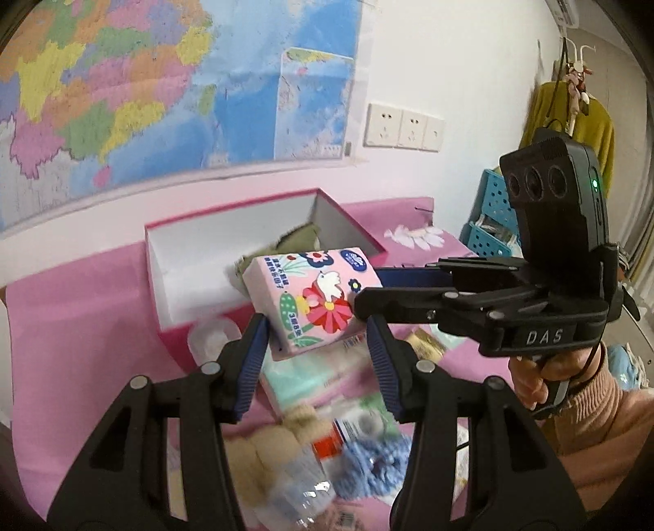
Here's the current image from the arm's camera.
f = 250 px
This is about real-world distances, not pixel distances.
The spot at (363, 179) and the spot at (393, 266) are 19 centimetres apart.
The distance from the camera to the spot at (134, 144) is 25 centimetres.
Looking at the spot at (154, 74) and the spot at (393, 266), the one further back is the spot at (393, 266).
